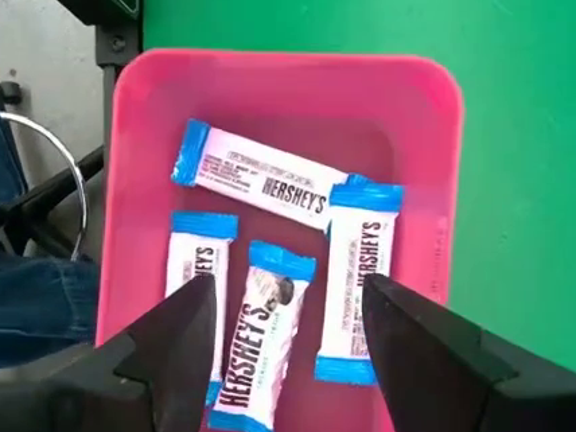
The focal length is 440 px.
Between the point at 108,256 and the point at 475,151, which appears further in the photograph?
the point at 475,151

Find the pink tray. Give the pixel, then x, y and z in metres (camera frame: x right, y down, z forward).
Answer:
(424, 154), at (0.055, -0.025, 0.182)

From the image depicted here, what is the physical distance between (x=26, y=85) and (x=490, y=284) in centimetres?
119.3

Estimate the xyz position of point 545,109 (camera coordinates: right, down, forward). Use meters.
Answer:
(0.121, -0.050, 0.216)

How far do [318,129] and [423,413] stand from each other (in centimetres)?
15.7

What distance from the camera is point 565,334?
0.214 meters

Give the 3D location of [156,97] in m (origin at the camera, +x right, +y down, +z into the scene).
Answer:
(-0.055, -0.050, 0.180)

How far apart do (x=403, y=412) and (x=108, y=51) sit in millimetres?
221

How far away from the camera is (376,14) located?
22.2 centimetres

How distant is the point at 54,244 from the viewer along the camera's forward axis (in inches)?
38.83

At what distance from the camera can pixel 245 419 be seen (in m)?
0.203

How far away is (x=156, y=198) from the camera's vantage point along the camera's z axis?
0.662 feet

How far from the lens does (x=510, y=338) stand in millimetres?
216

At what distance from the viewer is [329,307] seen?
0.203 m

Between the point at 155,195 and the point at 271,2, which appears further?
the point at 271,2

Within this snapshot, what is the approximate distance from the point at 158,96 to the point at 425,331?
147 mm

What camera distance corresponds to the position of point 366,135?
0.215m

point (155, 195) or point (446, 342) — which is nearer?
point (446, 342)
